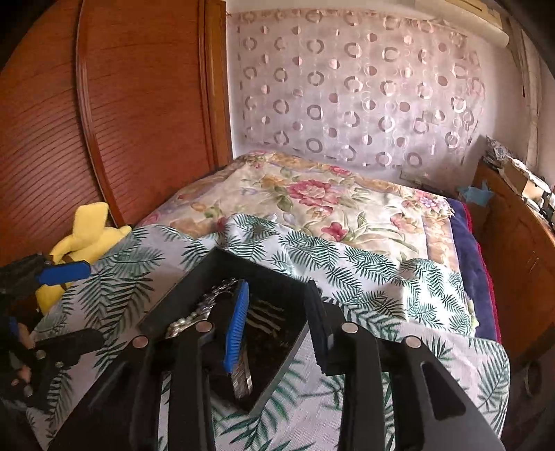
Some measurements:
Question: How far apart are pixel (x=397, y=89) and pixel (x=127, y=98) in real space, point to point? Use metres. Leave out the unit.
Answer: 1.818

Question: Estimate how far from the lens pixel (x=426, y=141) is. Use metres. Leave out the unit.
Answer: 1.357

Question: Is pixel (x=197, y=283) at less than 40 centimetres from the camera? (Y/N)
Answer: Y.

